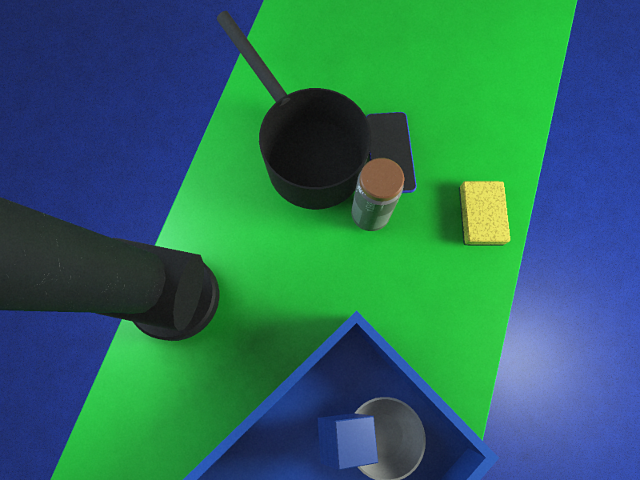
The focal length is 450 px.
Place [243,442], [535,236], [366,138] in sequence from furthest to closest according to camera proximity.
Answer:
[535,236] > [366,138] > [243,442]

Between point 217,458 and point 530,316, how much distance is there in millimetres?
1305

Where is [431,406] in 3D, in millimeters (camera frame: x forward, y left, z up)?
(640, -158, -236)

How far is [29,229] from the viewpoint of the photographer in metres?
0.30

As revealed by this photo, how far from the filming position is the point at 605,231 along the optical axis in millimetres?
1646

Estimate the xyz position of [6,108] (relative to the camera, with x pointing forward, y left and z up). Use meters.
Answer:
(1.783, 1.235, 0.519)

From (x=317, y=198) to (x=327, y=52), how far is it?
1.032 ft

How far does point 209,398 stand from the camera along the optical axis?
0.67 metres

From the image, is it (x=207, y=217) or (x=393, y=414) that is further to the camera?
(x=207, y=217)

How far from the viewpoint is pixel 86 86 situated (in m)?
1.81

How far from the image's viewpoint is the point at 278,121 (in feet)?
2.43

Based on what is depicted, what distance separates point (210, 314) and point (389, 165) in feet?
1.12

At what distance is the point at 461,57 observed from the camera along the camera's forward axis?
0.83 meters

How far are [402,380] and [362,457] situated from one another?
0.485ft

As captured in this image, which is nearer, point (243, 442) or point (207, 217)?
point (243, 442)

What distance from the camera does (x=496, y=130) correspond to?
2.597 feet

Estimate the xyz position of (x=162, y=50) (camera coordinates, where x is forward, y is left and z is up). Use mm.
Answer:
(1856, 645, 777)

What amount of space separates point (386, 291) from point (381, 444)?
0.729 ft

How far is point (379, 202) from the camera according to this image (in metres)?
0.61

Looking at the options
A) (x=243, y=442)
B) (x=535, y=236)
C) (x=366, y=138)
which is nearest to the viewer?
(x=243, y=442)

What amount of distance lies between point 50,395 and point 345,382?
1273 millimetres

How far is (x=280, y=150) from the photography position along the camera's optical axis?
77.6 centimetres
